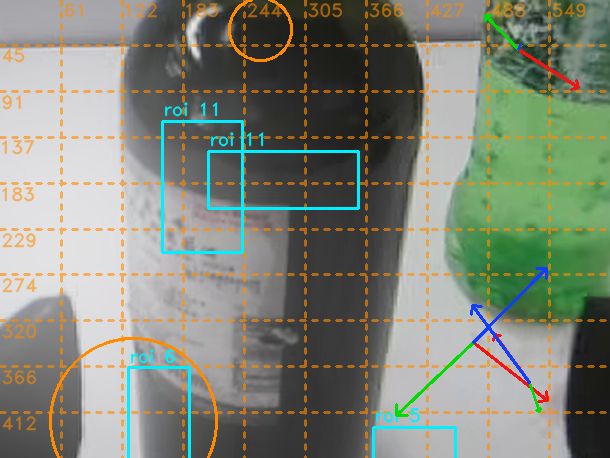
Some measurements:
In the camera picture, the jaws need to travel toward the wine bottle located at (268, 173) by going up.
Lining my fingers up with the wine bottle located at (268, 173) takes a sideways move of one centimetre left.
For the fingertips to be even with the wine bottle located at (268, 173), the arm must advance three centimetres.
